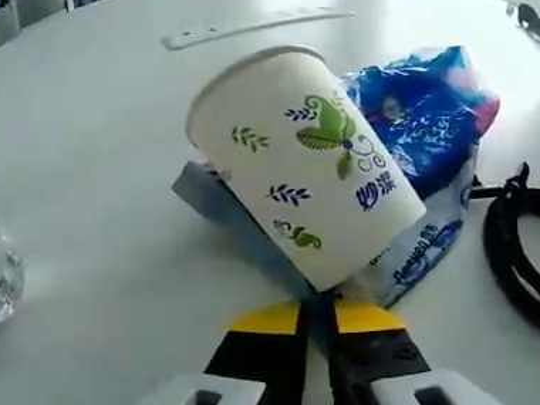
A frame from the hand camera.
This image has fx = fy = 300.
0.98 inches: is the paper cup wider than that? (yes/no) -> yes
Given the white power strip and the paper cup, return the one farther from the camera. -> the white power strip
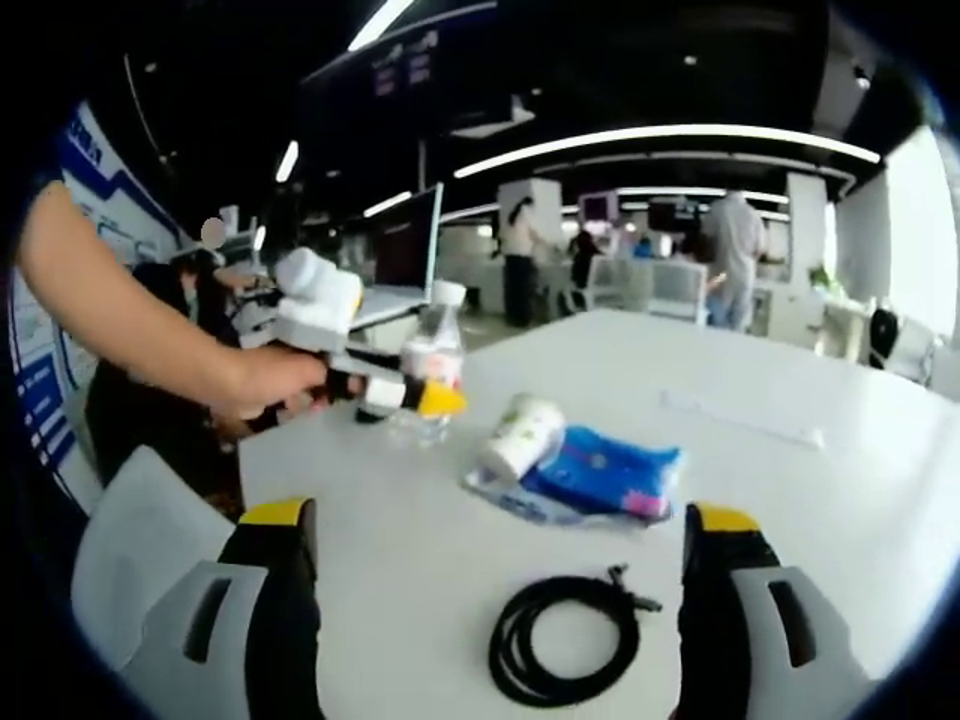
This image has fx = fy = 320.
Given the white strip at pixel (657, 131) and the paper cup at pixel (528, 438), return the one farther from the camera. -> the white strip
